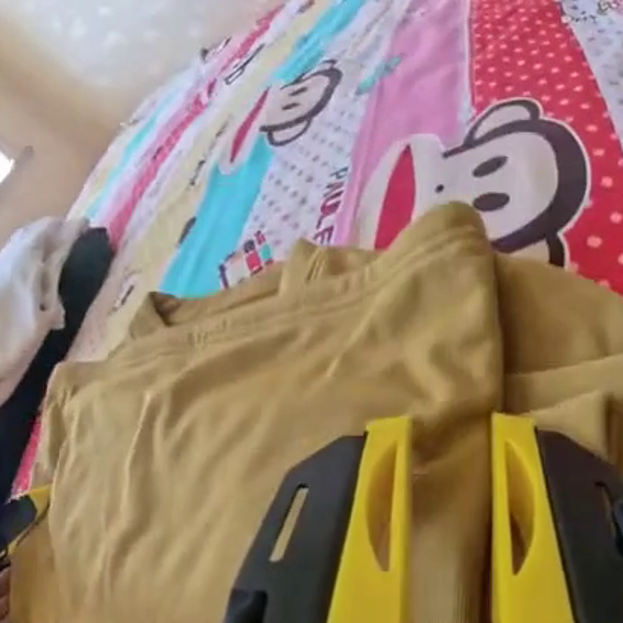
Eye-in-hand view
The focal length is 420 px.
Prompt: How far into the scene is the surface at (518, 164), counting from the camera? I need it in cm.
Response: approx. 28.3 cm

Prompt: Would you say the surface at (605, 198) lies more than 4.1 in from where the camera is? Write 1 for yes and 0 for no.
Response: 1

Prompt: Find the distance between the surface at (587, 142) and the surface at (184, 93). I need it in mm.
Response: approx. 1294 mm

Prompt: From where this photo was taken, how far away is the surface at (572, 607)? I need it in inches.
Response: approx. 1.9 in

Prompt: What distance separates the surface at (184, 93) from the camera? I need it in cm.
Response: approx. 127.3 cm

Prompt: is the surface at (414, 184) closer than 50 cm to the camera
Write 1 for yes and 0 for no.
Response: 1

